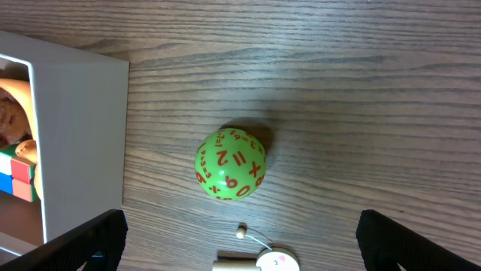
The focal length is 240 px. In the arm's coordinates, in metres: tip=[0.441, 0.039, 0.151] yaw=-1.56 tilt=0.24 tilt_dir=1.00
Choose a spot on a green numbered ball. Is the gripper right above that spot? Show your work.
Green numbered ball: pixel (231, 151)
Spot straight below the gripper: (270, 124)
Offset right in the picture ≈ -0.027 m
Offset up in the picture ≈ -0.010 m
Picture right, in the arm's axes = (cos(yaw), sin(yaw)) = (cos(-1.56), sin(-1.56)) = (0.011, -1.000)
Picture up, in the arm's axes = (-sin(yaw), cos(yaw)) = (1.000, 0.011)
Move = offset right × picture right + offset up × picture up = -0.027 × (0.011, -1.000) + (-0.010) × (1.000, 0.011) = (-0.010, 0.027) m
New position = tip + move = (0.441, 0.039) + (-0.010, 0.027) = (0.431, 0.066) m
Length of the move = √((-0.010)² + 0.027²) = 0.029 m
Lined up (within 0.02 m)? 0.029 ≥ 0.02, so no
